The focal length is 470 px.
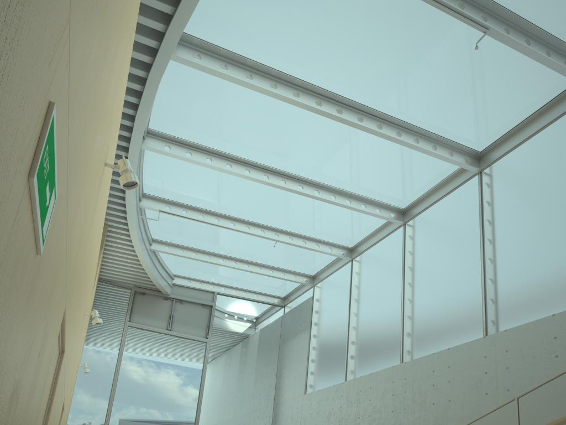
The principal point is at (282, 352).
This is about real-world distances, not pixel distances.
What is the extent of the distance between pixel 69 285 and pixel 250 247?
8078 mm

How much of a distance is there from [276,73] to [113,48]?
4352 millimetres

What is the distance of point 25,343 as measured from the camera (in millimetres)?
1113

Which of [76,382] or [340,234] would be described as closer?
[340,234]

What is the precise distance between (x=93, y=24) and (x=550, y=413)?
11.2 ft

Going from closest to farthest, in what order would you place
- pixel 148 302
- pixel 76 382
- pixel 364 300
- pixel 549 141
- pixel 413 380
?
pixel 549 141
pixel 413 380
pixel 364 300
pixel 76 382
pixel 148 302

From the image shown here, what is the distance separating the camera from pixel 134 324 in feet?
36.1

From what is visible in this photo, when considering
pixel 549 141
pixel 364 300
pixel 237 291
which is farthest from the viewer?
pixel 237 291

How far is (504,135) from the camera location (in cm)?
633

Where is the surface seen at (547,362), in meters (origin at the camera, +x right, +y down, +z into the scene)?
(2.89, 0.10, 5.13)

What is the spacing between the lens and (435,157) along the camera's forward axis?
649 centimetres

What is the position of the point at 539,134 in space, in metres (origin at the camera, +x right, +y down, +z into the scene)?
(3.23, -2.75, 5.90)

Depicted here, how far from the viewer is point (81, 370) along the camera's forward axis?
1033 centimetres

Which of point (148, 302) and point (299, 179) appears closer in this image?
point (299, 179)

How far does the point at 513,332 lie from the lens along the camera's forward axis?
563 centimetres

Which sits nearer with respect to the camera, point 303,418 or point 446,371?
point 446,371

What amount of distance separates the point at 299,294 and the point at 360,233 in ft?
10.2

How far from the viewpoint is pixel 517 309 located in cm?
568

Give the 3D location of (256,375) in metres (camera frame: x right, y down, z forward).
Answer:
(-0.67, 0.57, 12.04)

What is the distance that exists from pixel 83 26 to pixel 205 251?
9.50 m

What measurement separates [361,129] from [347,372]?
14.6 feet

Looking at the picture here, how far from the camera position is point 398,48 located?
5.09 m

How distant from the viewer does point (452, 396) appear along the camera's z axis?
633 centimetres
